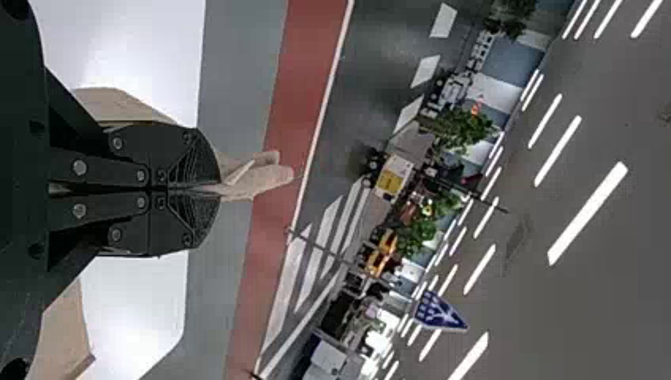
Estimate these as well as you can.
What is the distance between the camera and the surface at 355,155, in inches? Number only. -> 198.5
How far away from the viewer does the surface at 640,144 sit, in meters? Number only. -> 3.180
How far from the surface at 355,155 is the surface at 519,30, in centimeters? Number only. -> 1131.7
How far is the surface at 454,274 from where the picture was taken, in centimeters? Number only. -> 908.6
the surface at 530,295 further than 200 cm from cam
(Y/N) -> Y
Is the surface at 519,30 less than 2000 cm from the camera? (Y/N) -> Y
